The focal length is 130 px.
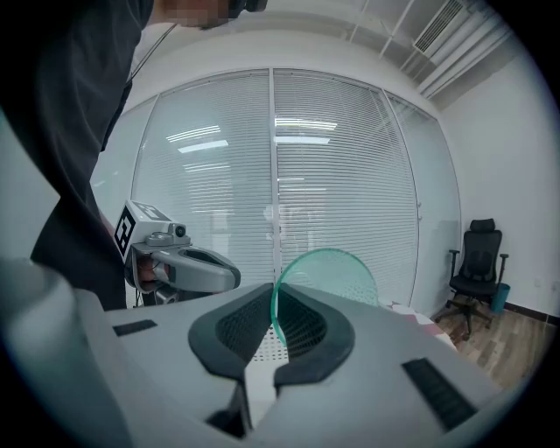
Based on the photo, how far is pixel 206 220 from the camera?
0.729m

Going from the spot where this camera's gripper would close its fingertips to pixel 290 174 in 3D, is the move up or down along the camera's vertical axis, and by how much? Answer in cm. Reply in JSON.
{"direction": "up", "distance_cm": 32.0}

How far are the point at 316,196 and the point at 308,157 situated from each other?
24.1cm

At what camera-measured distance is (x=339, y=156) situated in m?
0.745

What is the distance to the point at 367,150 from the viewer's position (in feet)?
2.458

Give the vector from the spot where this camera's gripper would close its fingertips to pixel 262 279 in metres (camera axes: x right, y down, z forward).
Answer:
(-0.087, 0.288, 0.620)

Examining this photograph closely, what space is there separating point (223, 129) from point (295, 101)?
1.766ft

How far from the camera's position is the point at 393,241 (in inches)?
29.25

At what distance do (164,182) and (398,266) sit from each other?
176.9 centimetres

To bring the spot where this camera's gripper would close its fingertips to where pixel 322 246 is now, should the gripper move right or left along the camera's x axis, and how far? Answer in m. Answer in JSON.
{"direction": "right", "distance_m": 0.262}

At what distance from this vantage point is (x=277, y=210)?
732mm

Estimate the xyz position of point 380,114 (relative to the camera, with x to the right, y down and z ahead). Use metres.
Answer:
(0.859, -0.899, 0.761)

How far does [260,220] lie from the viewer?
0.733 m

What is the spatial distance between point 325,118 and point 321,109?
0.279 feet

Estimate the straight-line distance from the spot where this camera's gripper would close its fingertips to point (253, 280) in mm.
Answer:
700

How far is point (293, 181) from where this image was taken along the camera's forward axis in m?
0.737

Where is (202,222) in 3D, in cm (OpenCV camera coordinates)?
(-45.2, 1.1, 72.8)

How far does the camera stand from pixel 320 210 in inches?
29.01

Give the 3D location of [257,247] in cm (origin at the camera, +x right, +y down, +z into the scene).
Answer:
(-11.5, 14.9, 73.0)

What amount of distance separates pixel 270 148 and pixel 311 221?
19.72 inches

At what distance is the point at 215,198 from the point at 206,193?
0.237 feet

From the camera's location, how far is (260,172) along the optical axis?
2.418ft
